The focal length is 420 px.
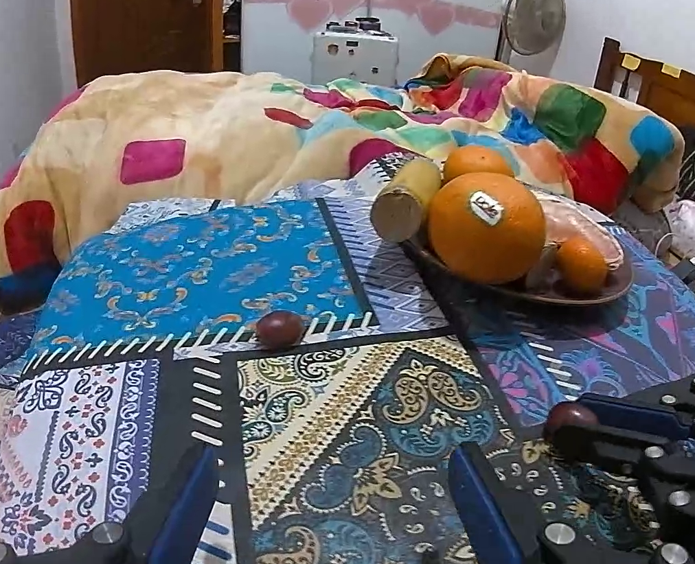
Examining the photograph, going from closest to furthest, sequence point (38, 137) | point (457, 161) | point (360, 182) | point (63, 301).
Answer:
point (63, 301)
point (457, 161)
point (360, 182)
point (38, 137)

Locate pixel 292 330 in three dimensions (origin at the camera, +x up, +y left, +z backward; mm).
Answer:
(-25, 28, -214)

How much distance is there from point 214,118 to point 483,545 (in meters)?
0.664

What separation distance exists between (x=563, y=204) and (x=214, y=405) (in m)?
0.319

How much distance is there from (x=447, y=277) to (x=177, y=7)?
263.1cm

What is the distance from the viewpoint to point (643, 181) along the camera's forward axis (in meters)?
0.635

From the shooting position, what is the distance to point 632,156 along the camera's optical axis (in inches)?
24.03

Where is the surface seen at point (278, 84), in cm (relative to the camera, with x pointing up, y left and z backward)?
(45.4, 15.1, -87.9)

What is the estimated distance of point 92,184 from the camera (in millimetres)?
513

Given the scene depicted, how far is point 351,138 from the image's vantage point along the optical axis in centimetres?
53.2

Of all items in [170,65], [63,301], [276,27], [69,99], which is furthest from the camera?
[170,65]

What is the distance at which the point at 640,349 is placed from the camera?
0.745 feet

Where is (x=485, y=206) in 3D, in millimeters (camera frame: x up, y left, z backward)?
(39, -69, -202)

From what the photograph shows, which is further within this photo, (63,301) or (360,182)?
(360,182)

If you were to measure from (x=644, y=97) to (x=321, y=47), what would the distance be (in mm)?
1321

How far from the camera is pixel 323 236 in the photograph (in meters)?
0.312

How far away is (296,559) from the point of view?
0.399 feet

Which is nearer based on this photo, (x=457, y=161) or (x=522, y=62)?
(x=457, y=161)

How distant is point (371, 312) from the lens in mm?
241

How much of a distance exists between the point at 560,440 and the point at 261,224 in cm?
25.4

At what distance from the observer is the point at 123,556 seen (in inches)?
2.31

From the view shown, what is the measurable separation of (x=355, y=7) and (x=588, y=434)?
2.194 meters

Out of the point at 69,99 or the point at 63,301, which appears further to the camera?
the point at 69,99
